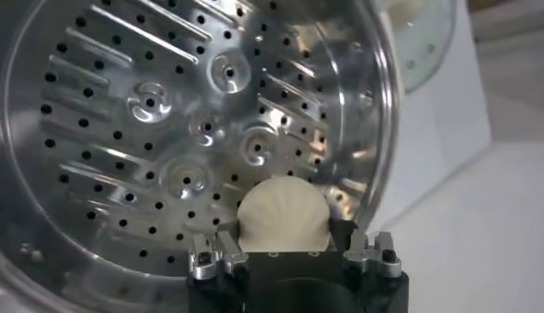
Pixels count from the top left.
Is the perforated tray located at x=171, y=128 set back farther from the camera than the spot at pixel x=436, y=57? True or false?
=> false
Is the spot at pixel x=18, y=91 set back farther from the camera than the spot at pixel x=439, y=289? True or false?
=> false
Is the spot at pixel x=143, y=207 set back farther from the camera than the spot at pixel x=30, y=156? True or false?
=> true
